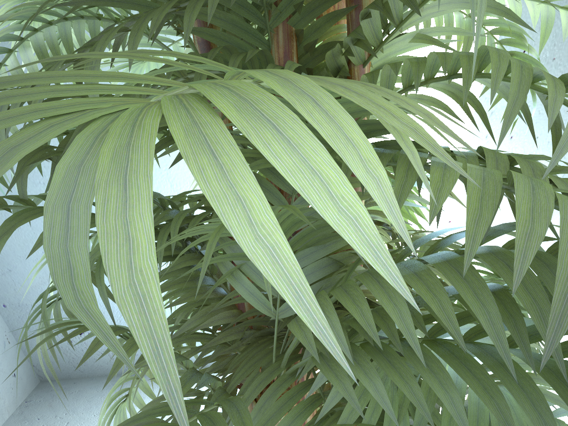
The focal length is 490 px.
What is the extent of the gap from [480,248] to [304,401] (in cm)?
21

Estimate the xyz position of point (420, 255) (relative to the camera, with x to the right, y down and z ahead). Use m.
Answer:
(0.19, 0.06, 0.67)

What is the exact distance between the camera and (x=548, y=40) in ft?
4.84

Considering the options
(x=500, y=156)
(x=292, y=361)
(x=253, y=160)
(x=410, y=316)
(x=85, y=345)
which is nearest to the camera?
(x=410, y=316)

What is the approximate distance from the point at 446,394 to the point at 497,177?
0.13 m

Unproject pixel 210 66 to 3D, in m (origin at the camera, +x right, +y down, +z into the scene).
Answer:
(-0.04, -0.07, 0.24)

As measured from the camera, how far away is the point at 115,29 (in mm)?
373

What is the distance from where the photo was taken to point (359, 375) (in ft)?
1.08

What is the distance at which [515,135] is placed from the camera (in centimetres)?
170

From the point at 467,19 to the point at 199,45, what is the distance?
380mm

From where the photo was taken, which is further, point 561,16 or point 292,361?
point 561,16

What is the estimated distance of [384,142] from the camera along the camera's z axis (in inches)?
15.1

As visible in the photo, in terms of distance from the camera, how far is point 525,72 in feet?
1.12

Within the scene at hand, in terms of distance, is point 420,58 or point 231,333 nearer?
point 420,58

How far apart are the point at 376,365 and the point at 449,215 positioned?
1.64 metres

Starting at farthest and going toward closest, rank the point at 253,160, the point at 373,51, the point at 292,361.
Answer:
1. the point at 253,160
2. the point at 292,361
3. the point at 373,51

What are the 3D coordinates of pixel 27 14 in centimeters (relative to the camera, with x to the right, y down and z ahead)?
(-28, -22, 54)

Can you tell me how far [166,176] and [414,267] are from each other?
4.71 feet

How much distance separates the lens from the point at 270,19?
491 mm

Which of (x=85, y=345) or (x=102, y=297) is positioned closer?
(x=102, y=297)

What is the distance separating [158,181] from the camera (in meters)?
1.66

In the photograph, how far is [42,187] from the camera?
1.62m

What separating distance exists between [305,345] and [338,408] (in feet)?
0.37
